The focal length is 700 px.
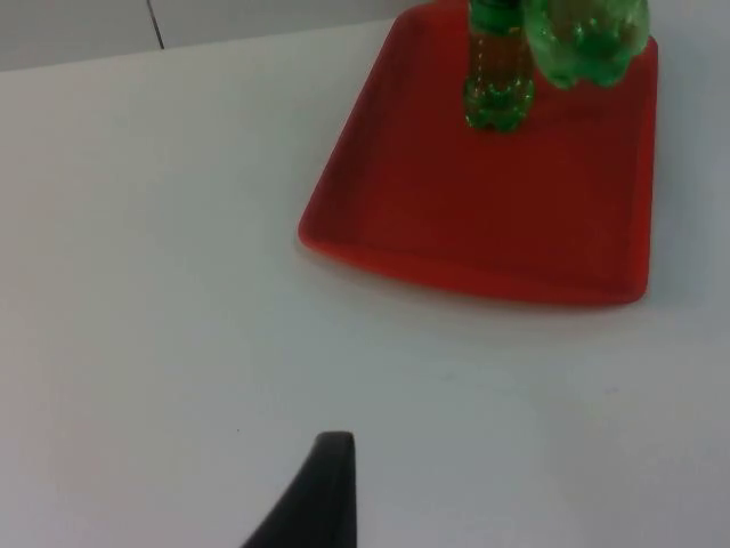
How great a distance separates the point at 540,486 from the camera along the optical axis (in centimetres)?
40.7

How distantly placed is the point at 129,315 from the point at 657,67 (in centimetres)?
51.3

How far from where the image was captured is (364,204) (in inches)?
21.91

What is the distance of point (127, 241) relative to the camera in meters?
0.545

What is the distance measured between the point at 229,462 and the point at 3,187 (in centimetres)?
33.5

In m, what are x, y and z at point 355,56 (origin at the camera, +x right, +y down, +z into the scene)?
(-0.014, -0.229, 0.700)

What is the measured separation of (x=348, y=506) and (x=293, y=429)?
0.350 m

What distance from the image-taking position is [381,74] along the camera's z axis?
64.7 cm

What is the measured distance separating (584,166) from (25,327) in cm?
44.4

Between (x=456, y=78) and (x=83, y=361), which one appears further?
(x=456, y=78)

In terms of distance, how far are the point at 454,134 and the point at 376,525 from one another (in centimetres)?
34.9

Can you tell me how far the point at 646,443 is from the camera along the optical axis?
422mm

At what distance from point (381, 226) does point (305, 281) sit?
0.250 ft

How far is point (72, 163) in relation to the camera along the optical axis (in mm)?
607

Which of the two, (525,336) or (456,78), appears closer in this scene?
(525,336)

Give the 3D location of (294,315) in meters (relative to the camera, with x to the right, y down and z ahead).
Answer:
(-0.053, 0.020, 0.493)

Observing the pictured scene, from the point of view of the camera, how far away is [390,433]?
17.01 inches

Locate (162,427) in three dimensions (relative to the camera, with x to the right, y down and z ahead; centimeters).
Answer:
(-13.0, 8.8, 44.1)

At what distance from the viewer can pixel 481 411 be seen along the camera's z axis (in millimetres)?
440

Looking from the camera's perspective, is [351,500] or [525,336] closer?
[351,500]

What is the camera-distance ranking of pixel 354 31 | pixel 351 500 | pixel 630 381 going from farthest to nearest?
pixel 354 31 → pixel 630 381 → pixel 351 500

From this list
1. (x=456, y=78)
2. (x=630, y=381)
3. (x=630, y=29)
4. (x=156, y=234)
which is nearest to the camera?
(x=630, y=29)

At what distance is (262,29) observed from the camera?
28.35 inches
